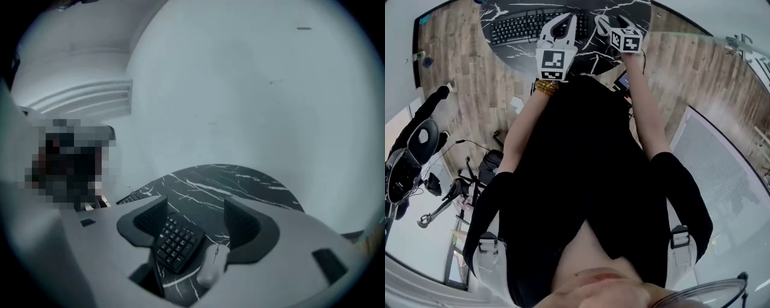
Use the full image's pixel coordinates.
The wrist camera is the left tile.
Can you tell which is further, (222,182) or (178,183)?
(178,183)

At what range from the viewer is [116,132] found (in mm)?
1324

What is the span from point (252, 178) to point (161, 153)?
104.1 cm

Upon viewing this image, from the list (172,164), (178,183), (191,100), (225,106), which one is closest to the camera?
(225,106)

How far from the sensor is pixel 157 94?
31.52 inches

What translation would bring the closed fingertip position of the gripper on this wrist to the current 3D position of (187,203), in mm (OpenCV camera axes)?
(-18, 167, 255)

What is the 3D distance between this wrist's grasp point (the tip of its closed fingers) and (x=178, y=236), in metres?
0.212

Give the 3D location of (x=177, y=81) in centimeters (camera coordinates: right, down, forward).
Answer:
(-12.9, -55.7, 59.9)

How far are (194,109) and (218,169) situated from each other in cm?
44.8

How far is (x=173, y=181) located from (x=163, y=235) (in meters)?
0.368

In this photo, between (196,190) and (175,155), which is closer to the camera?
(196,190)

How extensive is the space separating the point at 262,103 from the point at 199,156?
55.6 centimetres

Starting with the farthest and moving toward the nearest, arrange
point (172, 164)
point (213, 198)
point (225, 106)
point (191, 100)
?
point (172, 164)
point (191, 100)
point (225, 106)
point (213, 198)

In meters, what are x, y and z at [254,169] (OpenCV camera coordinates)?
(0.343, 0.095, 0.457)

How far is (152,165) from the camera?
156.8 centimetres

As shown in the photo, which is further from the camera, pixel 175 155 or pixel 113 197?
pixel 113 197

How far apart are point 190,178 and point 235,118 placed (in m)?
0.442

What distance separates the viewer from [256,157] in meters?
0.452

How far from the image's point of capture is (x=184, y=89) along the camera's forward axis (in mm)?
587

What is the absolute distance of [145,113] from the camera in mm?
1085

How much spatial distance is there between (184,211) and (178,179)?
267 mm

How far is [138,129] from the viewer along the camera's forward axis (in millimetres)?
1428

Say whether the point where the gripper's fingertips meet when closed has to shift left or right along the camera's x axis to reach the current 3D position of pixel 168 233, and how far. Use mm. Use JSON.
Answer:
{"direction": "left", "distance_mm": 69}

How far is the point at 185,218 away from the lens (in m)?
0.289

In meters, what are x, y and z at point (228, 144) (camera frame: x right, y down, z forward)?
(0.215, -0.054, 0.543)

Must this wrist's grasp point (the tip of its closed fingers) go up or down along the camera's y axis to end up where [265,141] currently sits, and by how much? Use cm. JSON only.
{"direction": "up", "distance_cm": 11.0}

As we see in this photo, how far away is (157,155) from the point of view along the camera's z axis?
1256 mm
